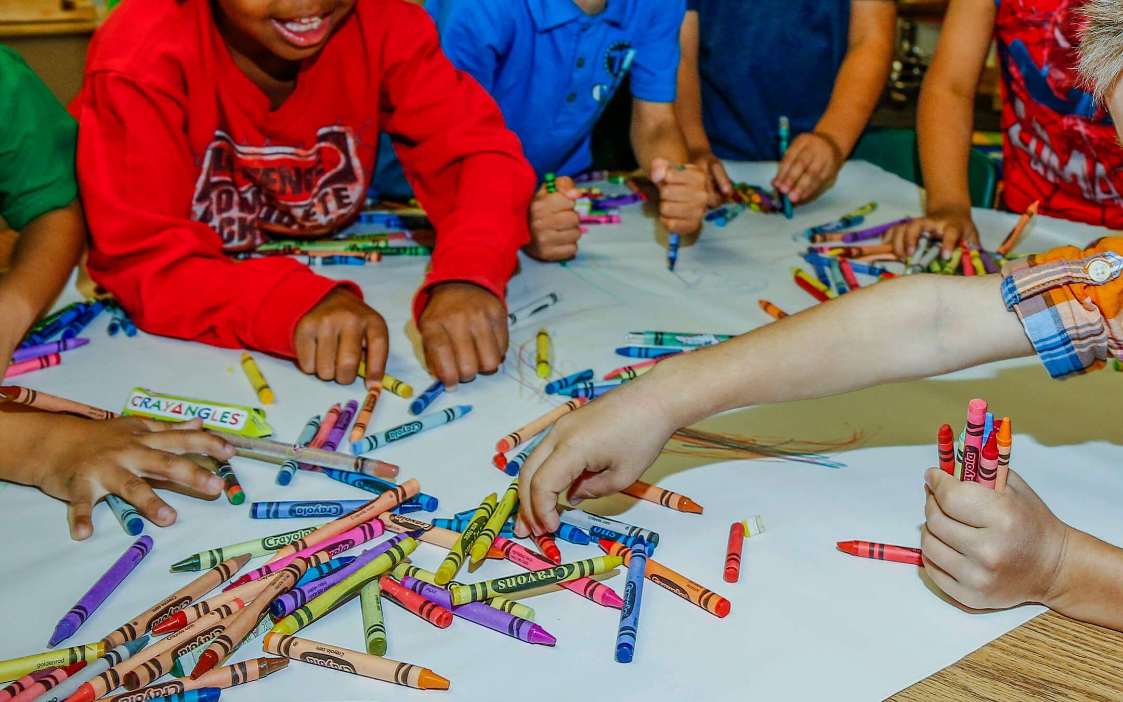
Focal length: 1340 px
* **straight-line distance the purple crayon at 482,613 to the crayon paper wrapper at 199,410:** 26.9 cm
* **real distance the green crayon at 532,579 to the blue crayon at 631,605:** 5.3 cm
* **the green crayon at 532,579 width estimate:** 0.8 cm
